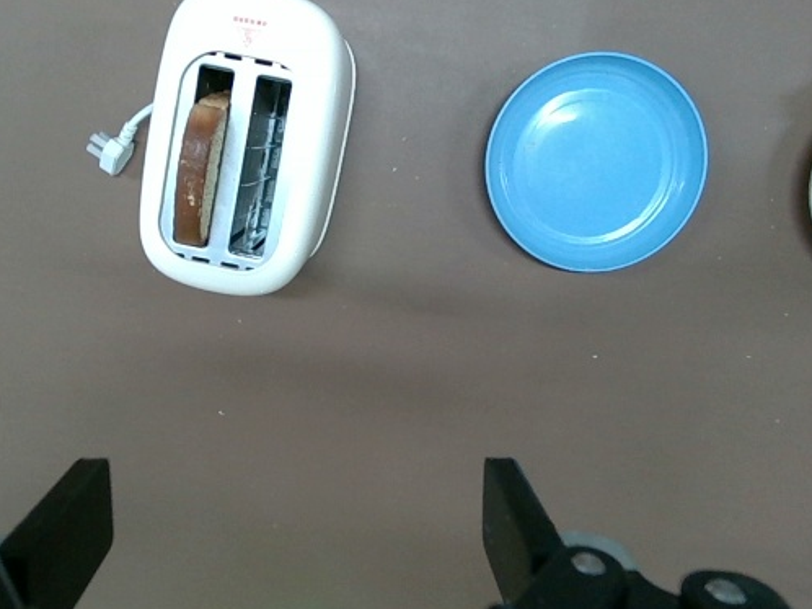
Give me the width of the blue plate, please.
20.0 cm wide.
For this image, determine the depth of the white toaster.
I'd estimate 44.4 cm.
